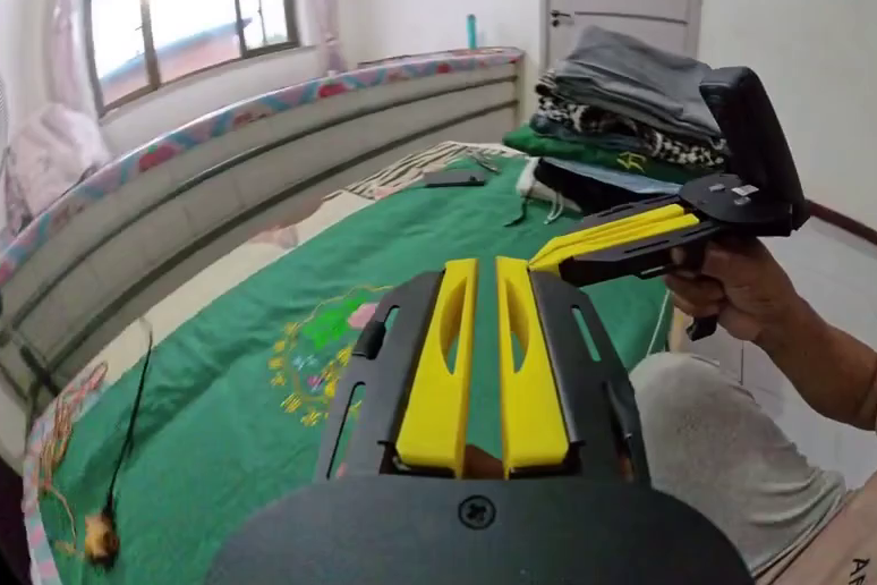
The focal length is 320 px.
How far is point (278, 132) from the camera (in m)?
1.097
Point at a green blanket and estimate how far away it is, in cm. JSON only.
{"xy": [236, 400], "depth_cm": 38.1}
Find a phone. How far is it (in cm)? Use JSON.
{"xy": [433, 177], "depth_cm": 95.8}
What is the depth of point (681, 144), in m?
0.529
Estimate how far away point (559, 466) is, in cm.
6.2
